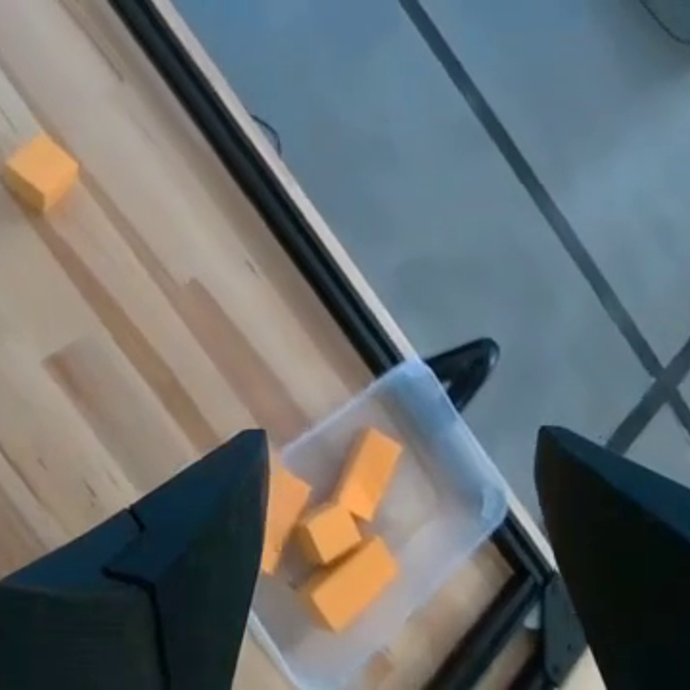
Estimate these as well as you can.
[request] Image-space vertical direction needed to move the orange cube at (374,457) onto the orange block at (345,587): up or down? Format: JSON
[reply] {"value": "down"}
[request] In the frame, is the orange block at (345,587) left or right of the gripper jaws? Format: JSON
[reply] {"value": "left"}
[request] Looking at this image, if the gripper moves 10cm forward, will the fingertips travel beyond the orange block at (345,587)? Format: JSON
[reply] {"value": false}
